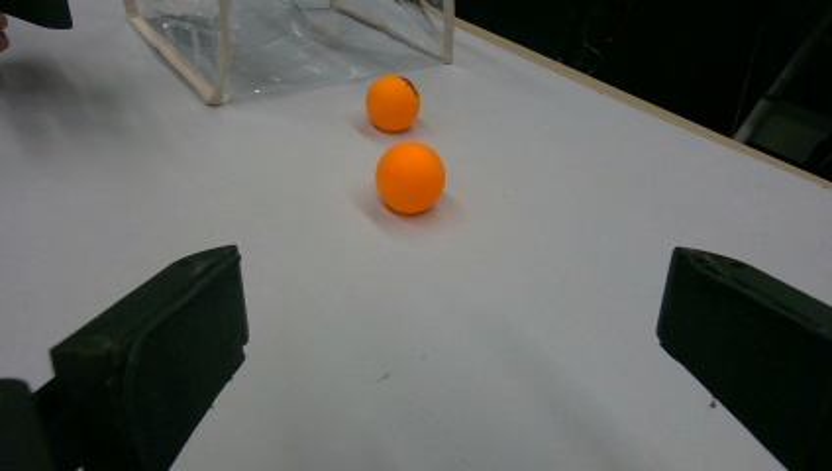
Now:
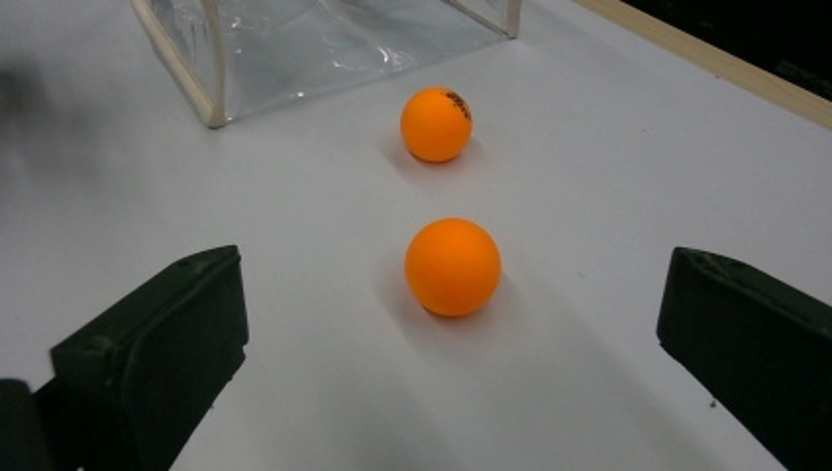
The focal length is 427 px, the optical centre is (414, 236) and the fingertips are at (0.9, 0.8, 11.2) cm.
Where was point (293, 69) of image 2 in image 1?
[275, 71]
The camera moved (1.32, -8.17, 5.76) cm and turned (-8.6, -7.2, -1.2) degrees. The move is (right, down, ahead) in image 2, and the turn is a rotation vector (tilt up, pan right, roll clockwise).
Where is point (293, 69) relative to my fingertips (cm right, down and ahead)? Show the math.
Match in image 1: (275, 71)
Lens distortion: small
Corrected for the turn = (275, 71) rotated by (8.6, 7.2, 1.2) degrees = (329, -3)
Disparity in y = -3 - 69 = -72 px
Pixels from centre = -3 - 236 = -239 px
Depth = (focal length * move down - pixels from centre * move ahead) / disparity = (427 * (-8.17) - (-239) * 5.76) / (-72) = (-3488.59 - (-1376.64)) / (-72) = -2111.95 / (-72) = 29.3 cm
Right of the camera = (x - centre x) * depth / focal length = (293 - 414) * 29.3 / 427 = -8.3 cm
Down from the camera = (y - centre y) * depth / focal length = (69 - 236) * 29.3 / 427 = -11.5 cm
From the fingertips = (right, down, depth) - fingertips = (-8.3, -11.5, 29.3) - (0.9, 0.8, 11.2) = (-9.2, -12.3, 18.1) cm
Between the fingers? no
